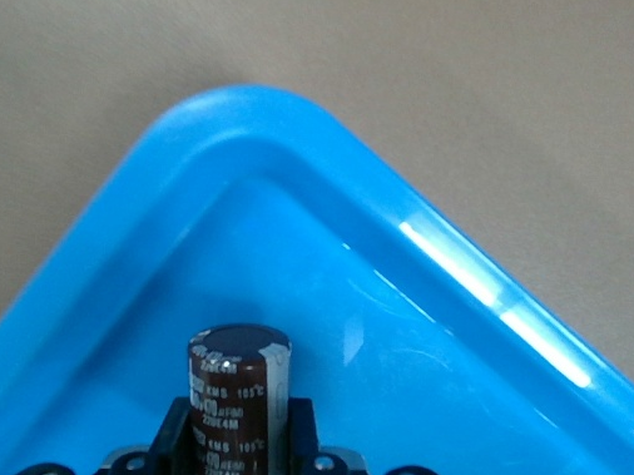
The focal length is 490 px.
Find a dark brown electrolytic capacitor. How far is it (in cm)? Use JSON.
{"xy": [237, 379], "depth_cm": 13.0}
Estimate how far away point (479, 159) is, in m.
0.16
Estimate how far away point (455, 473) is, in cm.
17.3
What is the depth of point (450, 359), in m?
0.17
